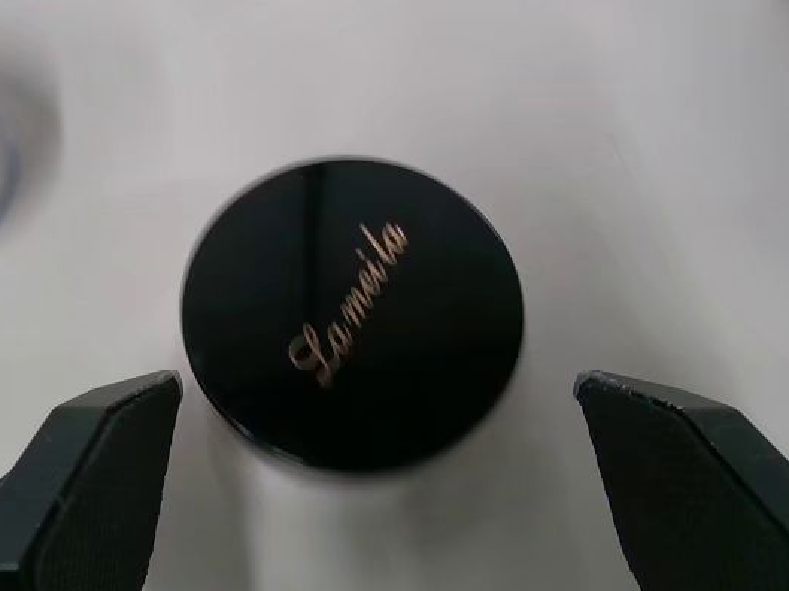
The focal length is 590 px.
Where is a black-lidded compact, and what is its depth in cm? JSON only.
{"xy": [351, 309], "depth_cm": 9.3}
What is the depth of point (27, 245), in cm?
12.3
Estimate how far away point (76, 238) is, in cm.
12.4
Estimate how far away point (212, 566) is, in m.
0.10
